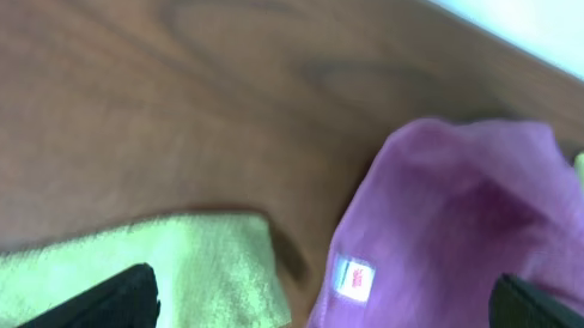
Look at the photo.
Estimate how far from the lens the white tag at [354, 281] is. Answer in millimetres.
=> It's 235 mm away.
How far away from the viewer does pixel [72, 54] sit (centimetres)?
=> 25 cm or so.
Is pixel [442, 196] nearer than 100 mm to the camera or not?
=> no
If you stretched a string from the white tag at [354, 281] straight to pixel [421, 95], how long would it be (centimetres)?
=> Best guess: 15 cm.
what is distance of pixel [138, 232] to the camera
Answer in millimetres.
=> Somewhere near 236 mm.
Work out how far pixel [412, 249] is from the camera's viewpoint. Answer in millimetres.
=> Looks like 250 mm.
